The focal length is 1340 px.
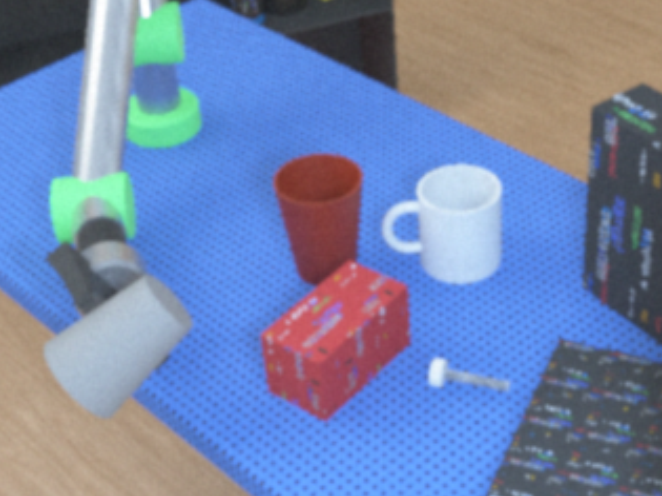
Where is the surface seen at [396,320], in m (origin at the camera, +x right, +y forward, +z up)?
(0.059, 1.210, -0.065)

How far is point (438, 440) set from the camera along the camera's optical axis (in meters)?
1.148

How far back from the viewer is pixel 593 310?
1.266 metres

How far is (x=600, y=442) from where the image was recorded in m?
1.093

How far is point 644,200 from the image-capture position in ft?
3.796

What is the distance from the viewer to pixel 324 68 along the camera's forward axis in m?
1.663

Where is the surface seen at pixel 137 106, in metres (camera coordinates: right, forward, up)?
(-0.222, 1.548, 0.163)

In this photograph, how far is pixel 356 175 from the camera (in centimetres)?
129.6

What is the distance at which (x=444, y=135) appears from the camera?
4.996ft

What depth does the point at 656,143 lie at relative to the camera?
1114 millimetres

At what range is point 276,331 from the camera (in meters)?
1.169

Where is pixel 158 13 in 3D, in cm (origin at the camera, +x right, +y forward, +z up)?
(-18.9, 147.4, 25.7)
